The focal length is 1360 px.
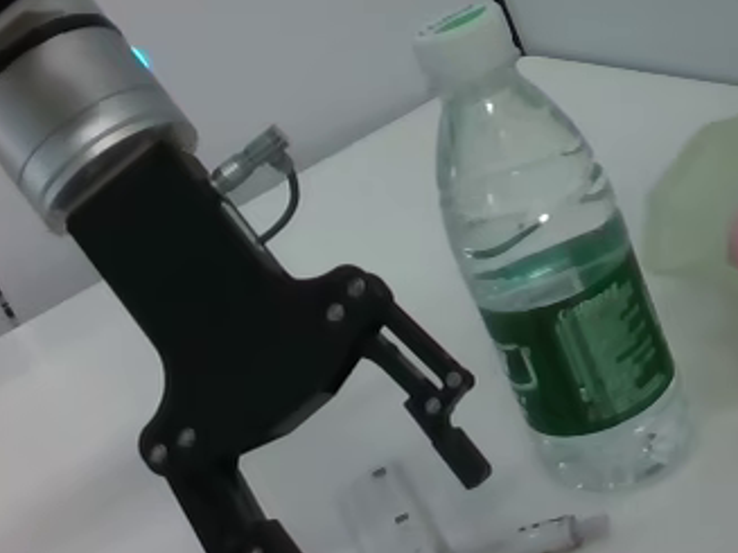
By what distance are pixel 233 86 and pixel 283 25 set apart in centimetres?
5.5

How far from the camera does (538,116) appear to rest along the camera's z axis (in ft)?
1.474

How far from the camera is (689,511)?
468 millimetres

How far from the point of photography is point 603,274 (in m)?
0.455

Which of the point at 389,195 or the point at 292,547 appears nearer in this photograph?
the point at 292,547

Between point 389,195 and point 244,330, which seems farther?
point 389,195

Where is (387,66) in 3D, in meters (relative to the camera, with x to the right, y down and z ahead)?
(0.013, -0.155, 1.002)

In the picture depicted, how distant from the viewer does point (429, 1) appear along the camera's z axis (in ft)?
3.278

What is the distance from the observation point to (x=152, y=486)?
0.647m

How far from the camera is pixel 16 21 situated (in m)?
0.432

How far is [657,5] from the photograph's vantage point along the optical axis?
2.726 feet

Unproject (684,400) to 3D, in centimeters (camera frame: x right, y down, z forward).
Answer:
(11.6, 4.6, 49.6)

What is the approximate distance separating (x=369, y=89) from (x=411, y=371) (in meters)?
0.594

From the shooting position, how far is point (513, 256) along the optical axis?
453mm

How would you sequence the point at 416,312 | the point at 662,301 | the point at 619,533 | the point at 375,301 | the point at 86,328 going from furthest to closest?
the point at 86,328 > the point at 416,312 > the point at 662,301 > the point at 619,533 > the point at 375,301

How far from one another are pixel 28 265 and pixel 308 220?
0.663 feet

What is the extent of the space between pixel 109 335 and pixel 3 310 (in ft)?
0.487

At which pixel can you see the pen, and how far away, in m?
(497, 542), 0.485 m
